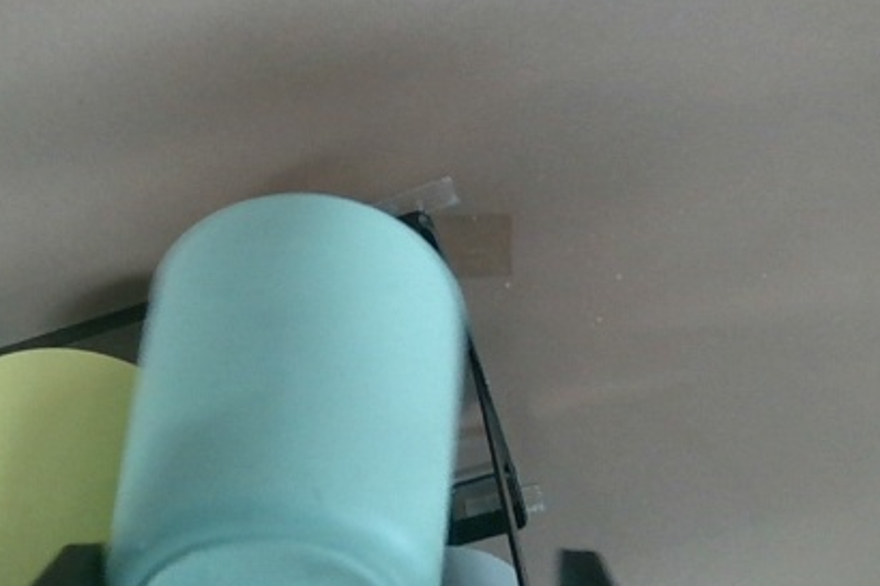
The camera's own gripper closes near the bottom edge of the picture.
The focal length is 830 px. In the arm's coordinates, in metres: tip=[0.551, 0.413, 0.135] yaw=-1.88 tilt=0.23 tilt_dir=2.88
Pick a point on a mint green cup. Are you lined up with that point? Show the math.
Mint green cup: pixel (292, 441)
Spot straight below the gripper: (339, 574)
Gap right in the picture ~ -0.007 m
Gap up in the picture ~ 0.038 m
Picture right, in the arm's axes = (cos(yaw), sin(yaw)) = (cos(-1.88), sin(-1.88)) = (-0.304, -0.953)
Picture up, in the arm's axes = (-sin(yaw), cos(yaw)) = (0.953, -0.304)
Move = gap right * picture right + gap up * picture up = -0.007 * (-0.304, -0.953) + 0.038 * (0.953, -0.304) = (0.038, -0.005) m
Goal = tip + move = (0.551, 0.413) + (0.038, -0.005) = (0.589, 0.408) m
Length of the move = sqrt(0.038**2 + (-0.005)**2) = 0.038 m
Lined up (within 0.02 m)? 0.038 >= 0.02, so no
